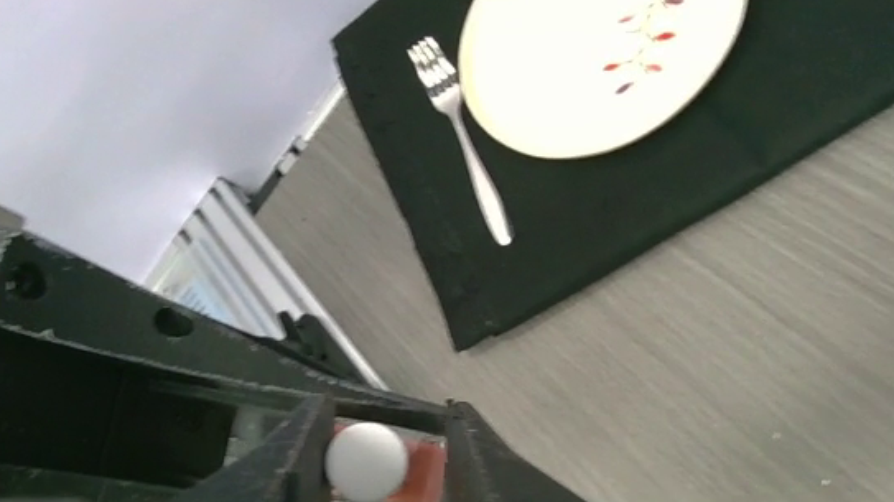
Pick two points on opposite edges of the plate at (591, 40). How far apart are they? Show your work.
True size ≈ 20.1 cm
Edge pixels: (460, 51), (728, 51)
Size in the image = 728 - 460 = 268 px
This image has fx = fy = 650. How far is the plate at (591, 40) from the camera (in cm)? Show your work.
Distance = focal length · true size / size in the image = 650 · 20.1 / 268 = 48.8 cm
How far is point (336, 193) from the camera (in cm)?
59.6
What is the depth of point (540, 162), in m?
0.478
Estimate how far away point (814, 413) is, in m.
0.368
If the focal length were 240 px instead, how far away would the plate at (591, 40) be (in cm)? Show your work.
Distance = focal length · true size / size in the image = 240 · 20.1 / 268 = 18.0 cm
